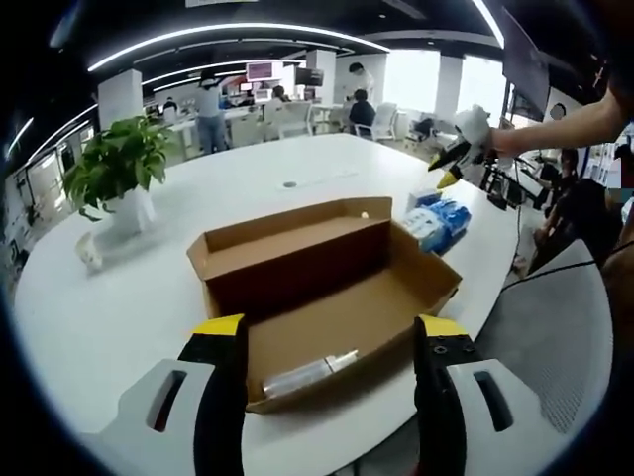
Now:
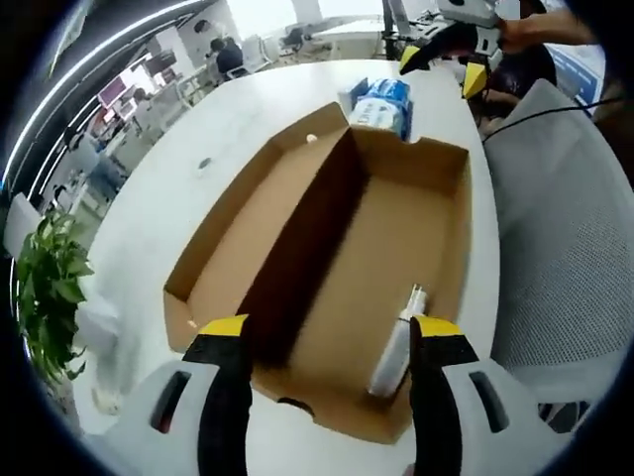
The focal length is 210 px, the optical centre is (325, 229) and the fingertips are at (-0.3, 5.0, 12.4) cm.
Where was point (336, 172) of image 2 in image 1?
[360, 246]
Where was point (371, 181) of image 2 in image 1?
[384, 271]
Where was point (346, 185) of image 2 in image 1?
[362, 260]
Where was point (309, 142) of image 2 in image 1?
[362, 217]
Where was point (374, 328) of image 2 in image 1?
[304, 353]
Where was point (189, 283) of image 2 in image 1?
[222, 244]
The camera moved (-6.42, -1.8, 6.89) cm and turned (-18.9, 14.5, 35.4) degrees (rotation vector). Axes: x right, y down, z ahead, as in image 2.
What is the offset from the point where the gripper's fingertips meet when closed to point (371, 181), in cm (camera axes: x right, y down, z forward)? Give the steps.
In image 1: (384, 271)
Lens distortion: small
Without the rotation = (384, 271) rotated by (18.9, -14.5, -35.4) degrees = (325, 180)
Disparity in x = 325 - 371 = -46 px
Pixels from centre = 325 - 325 = 0 px
Depth = (focal length * move right - pixels from centre * move ahead) / disparity = (210 * (-6.42) - 0 * 6.89) / (-46) = (-1348.2 - 0) / (-46) = -1348.2 / (-46) = 29.3 cm
Right of the camera ~ 6.7 cm
Down from the camera ~ -6.9 cm
From the fingertips = (right, down, depth) - fingertips = (6.7, -6.9, 29.3) - (-0.3, 5.0, 12.4) = (7.0, -11.9, 16.9) cm
Between the fingers? no
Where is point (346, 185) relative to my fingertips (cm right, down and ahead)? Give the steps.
In image 1: (362, 260)
Lens distortion: small
Without the rotation = (362, 260) rotated by (18.9, -14.5, -35.4) degrees = (301, 183)
Disparity in x = 301 - 346 = -45 px
Pixels from centre = 301 - 325 = -24 px
Depth = (focal length * move right - pixels from centre * move ahead) / disparity = (210 * (-6.42) - (-24) * 6.89) / (-45) = (-1348.2 - (-165.36)) / (-45) = -1182.84 / (-45) = 26.3 cm
Right of the camera = (x - centre x) * depth / focal length = (346 - 325) * 26.3 / 210 = 2.6 cm
Down from the camera = (y - centre y) * depth / focal length = (185 - 229) * 26.3 / 210 = -5.5 cm
From the fingertips = (right, down, depth) - fingertips = (2.6, -5.5, 26.3) - (-0.3, 5.0, 12.4) = (2.9, -10.5, 13.9) cm
Between the fingers? no
